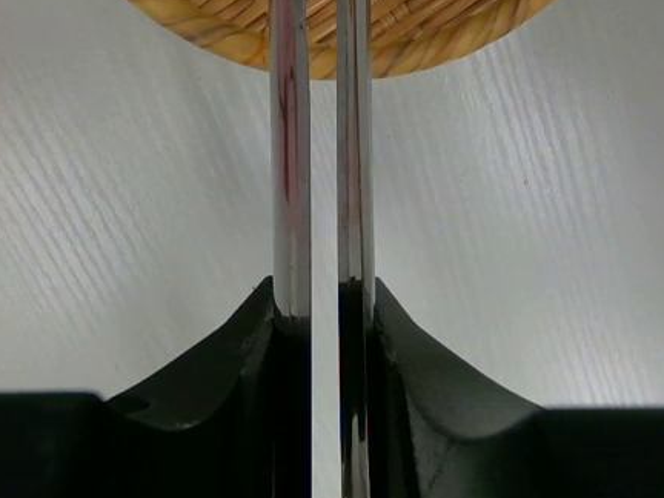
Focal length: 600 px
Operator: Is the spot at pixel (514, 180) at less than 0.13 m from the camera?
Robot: No
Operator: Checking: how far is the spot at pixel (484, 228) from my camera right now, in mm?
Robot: Maybe 210 mm.
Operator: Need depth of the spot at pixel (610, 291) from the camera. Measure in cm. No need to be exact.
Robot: The depth is 22 cm.
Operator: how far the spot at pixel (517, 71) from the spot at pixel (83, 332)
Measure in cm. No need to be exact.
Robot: Straight line: 17 cm.
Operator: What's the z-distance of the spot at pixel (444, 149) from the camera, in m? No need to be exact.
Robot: Somewhere near 0.20 m.
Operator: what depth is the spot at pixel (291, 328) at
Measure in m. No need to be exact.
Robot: I'd say 0.11 m.
